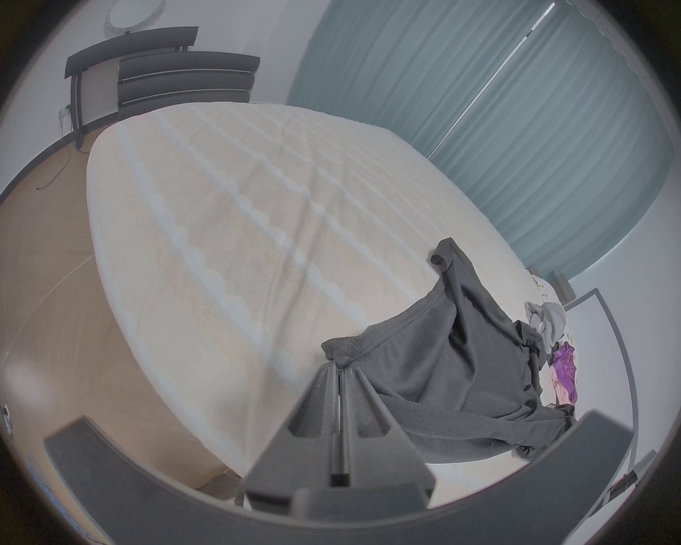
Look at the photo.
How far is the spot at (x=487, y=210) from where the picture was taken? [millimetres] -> ~1185 mm
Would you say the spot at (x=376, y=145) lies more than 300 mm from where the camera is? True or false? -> true
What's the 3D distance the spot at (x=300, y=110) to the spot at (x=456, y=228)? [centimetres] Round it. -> ~60 cm
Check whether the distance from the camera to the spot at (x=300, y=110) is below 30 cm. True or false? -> false
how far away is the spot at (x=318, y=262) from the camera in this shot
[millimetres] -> ~180 mm
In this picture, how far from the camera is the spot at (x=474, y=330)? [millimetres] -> ~218 mm
